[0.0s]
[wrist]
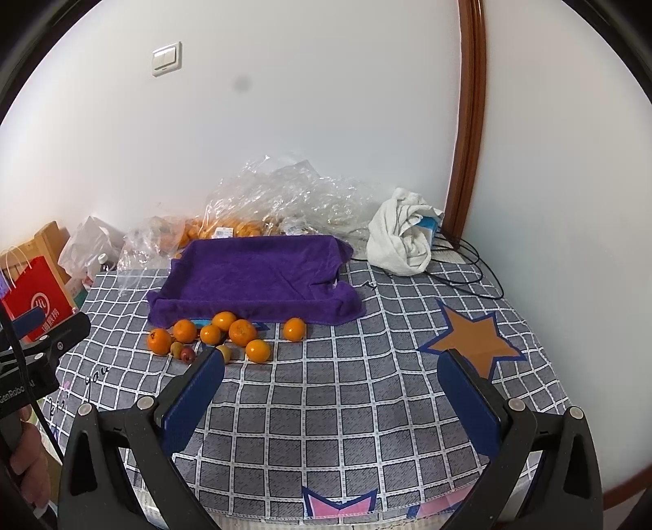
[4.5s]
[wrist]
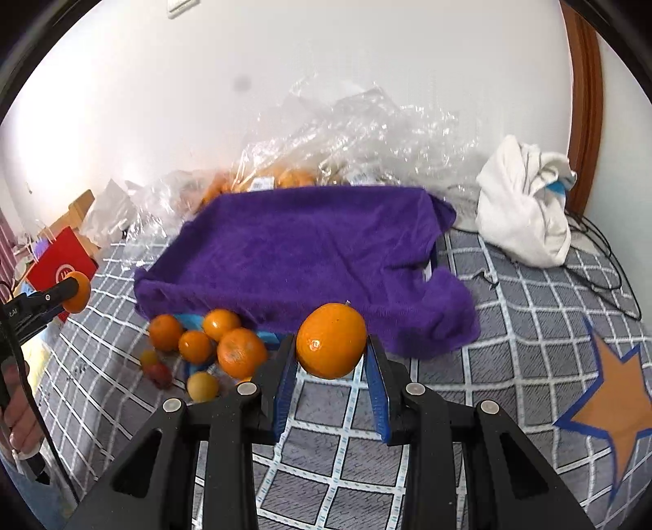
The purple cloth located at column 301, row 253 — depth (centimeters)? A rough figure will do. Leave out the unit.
29
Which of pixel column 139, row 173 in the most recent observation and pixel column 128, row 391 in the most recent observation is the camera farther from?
pixel column 139, row 173 in the most recent observation
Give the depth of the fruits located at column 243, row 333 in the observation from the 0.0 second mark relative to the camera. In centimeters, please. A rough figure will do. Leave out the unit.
34
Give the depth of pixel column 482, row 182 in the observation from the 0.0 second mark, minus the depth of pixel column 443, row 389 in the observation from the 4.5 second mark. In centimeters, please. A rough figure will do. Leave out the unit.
40
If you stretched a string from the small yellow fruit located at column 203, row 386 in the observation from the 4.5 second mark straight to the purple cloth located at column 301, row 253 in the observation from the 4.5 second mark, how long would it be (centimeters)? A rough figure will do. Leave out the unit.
18
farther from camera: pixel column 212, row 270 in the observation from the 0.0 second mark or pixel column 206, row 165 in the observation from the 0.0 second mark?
pixel column 206, row 165 in the observation from the 0.0 second mark
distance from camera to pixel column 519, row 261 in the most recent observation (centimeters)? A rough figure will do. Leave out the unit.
23
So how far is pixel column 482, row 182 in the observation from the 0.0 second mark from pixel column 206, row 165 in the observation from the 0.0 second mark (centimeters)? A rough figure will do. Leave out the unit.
74
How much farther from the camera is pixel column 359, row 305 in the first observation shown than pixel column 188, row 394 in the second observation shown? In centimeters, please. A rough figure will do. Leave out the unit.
23
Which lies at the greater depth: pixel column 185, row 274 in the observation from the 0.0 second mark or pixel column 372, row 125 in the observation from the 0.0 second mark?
pixel column 372, row 125 in the observation from the 0.0 second mark
